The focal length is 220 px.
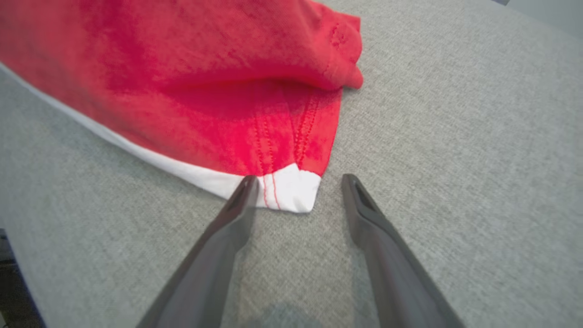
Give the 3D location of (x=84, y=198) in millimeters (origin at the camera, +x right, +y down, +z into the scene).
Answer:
(-89, 15, 92)

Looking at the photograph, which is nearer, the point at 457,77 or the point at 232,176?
the point at 232,176

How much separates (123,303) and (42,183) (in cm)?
7.1

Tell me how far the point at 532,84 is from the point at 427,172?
104 mm

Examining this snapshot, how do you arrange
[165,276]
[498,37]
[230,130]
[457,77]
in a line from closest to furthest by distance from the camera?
[165,276] → [230,130] → [457,77] → [498,37]

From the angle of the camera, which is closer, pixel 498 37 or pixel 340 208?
pixel 340 208

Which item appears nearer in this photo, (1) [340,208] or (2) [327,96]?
(1) [340,208]

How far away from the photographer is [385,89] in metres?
0.12

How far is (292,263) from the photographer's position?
7.9 cm

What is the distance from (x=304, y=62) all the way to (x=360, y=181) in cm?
5.5

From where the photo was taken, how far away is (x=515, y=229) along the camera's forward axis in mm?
83

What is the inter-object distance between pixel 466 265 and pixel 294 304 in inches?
2.45

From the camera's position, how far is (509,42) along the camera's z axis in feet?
0.49

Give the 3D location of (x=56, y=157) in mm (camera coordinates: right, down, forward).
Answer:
(-113, -2, 103)

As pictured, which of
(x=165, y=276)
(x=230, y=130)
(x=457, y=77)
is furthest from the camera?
(x=457, y=77)

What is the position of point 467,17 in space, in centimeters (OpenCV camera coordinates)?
(13.6, -11.2, 16.6)

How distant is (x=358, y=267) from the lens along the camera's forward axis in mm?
78

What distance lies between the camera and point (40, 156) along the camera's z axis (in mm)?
103

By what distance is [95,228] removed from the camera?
8.6 centimetres

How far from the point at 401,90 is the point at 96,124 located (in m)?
0.15

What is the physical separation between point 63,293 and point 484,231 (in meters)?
0.16

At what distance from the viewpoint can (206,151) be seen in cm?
9.6

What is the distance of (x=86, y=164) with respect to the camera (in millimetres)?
101
